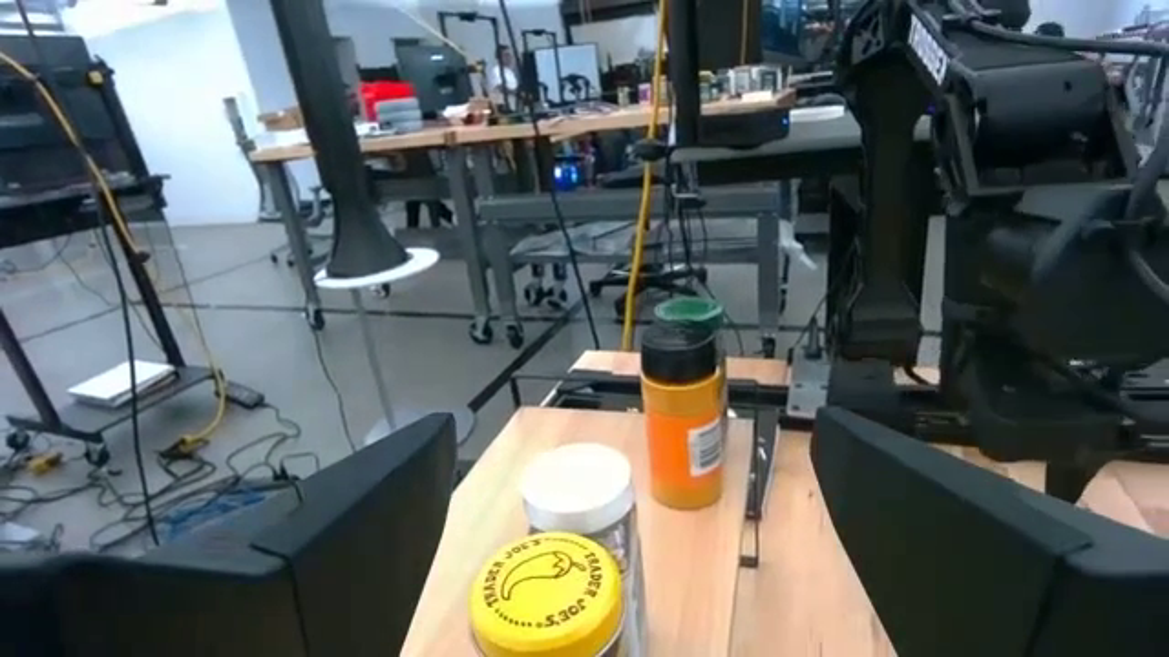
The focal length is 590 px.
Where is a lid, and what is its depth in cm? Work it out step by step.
Location: (545, 590)
Edge pixels: (472, 594), (620, 594)
Span in pixels = 620 - 472 = 148 px
Physical span: about 4.6 cm
Distance = focal length * physical span / span in pixels = 590 * 4.6 / 148 = 18.3 cm
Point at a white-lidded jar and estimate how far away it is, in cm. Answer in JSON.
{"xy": [578, 477], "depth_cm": 24.1}
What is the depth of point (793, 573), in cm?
49.6
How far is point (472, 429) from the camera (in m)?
2.167
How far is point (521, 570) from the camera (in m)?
0.193
